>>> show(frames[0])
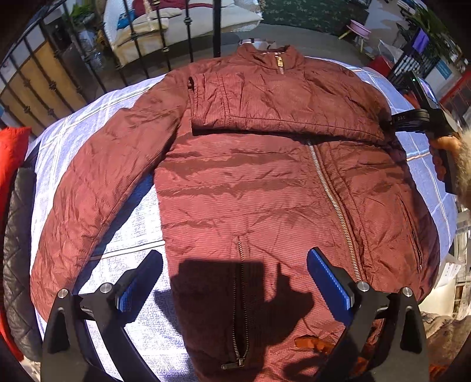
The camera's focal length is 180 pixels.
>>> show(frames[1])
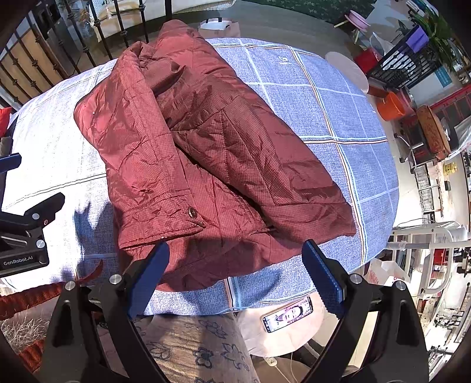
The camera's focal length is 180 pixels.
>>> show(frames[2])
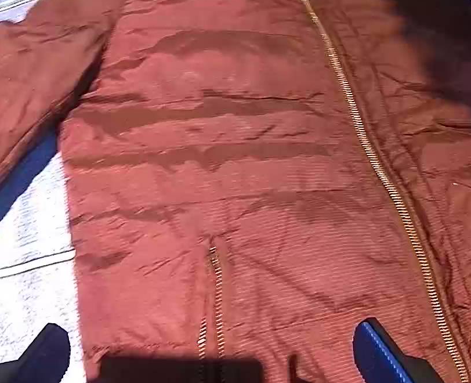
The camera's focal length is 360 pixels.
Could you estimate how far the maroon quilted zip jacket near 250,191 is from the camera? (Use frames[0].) Approximately 8.8 inches.
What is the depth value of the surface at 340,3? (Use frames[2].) Approximately 13.0 inches.
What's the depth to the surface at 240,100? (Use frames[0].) Approximately 9.0 inches.
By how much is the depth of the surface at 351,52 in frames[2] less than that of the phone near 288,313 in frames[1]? 7.2 inches.
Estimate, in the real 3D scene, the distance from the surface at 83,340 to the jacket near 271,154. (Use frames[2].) Approximately 6.9 inches.
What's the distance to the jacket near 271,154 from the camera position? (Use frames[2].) Approximately 9.8 inches.
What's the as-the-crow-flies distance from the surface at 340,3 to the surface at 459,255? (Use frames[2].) Approximately 10.8 inches.
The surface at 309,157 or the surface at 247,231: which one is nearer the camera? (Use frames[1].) The surface at 247,231.
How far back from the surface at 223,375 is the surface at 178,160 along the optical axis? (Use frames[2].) Approximately 2.4 inches.
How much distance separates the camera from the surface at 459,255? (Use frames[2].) Approximately 8.8 inches.
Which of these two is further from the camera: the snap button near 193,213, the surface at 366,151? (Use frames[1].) The surface at 366,151.
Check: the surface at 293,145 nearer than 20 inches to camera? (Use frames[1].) Yes.
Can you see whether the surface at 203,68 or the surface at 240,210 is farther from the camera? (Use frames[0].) The surface at 203,68.
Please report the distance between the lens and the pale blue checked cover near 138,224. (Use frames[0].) Approximately 8.8 inches.
